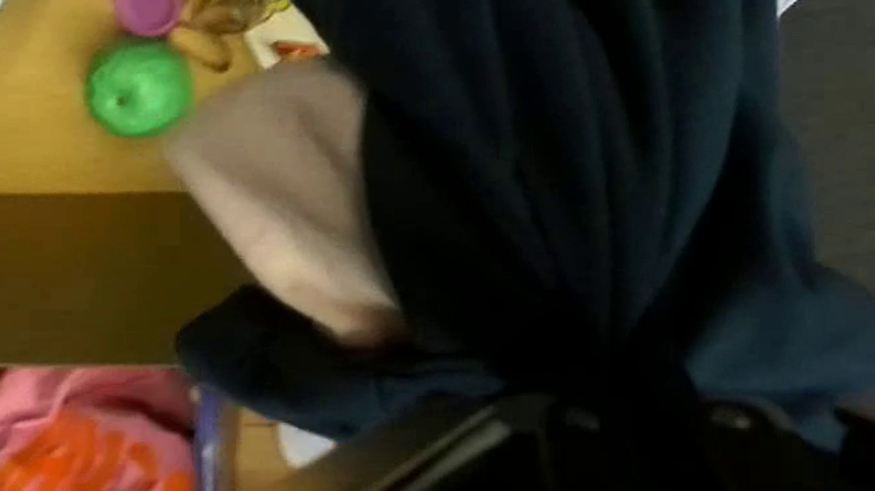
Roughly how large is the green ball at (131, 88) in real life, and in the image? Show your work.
Physical span ≈ 7.5 cm
Edges: (86, 88), (191, 88)
Span in the image = 191 - 86 = 105 px
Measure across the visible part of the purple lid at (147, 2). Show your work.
Physical span ≈ 4.7 cm
Edges: (114, 2), (181, 2)
Span in the image = 181 - 114 = 67 px
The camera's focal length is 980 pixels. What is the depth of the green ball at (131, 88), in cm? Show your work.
Depth = focal length * physical span / span in the image = 980 * 7.5 / 105 = 70.0 cm
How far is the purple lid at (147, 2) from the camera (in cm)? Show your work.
Depth = focal length * physical span / span in the image = 980 * 4.7 / 67 = 68.7 cm
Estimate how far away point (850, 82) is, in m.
1.551
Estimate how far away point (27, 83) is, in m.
0.800
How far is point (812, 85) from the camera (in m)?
1.554
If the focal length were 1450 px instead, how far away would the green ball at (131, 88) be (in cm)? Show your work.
Depth = focal length * physical span / span in the image = 1450 * 7.5 / 105 = 103.6 cm
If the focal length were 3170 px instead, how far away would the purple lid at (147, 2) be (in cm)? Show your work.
Depth = focal length * physical span / span in the image = 3170 * 4.7 / 67 = 222.4 cm
